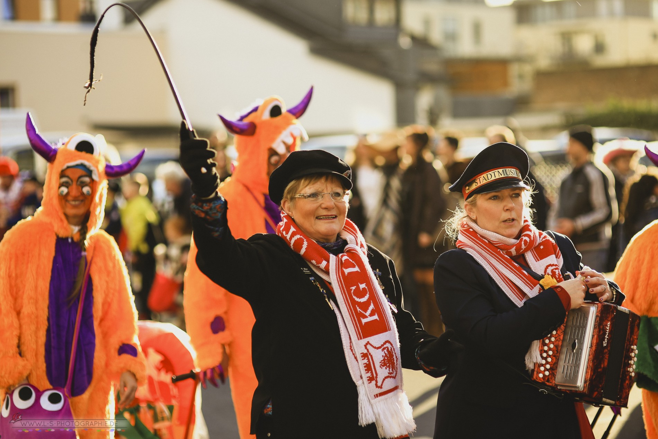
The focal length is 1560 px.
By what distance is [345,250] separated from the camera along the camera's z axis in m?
5.96

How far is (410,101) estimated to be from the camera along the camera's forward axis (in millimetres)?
60156

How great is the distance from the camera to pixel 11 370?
687cm

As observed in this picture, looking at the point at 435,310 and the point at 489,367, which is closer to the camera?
the point at 489,367

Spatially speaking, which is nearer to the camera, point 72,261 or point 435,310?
point 72,261

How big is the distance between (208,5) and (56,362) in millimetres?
50230

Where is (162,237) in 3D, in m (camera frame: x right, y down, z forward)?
(-2.20, 0.23, 20.67)

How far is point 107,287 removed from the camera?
298 inches

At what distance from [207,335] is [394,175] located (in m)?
9.20

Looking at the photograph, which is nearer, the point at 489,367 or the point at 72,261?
the point at 489,367

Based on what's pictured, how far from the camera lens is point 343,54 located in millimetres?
58156

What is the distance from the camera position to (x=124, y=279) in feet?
25.5

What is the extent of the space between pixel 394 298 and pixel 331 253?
48 centimetres

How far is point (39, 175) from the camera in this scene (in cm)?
2806

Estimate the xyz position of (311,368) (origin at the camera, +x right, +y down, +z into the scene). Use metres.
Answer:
(-0.06, 0.53, 5.57)

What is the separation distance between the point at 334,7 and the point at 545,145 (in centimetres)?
3411

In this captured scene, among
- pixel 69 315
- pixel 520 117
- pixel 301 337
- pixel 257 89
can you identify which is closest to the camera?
pixel 301 337

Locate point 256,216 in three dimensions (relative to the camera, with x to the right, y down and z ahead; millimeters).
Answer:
(-397, -17, 8547)

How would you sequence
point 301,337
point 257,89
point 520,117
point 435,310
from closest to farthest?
point 301,337, point 435,310, point 257,89, point 520,117

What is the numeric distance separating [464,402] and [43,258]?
2376 millimetres

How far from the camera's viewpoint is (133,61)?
178ft

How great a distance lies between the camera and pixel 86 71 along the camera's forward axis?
5300 cm

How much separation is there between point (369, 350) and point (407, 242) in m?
10.6
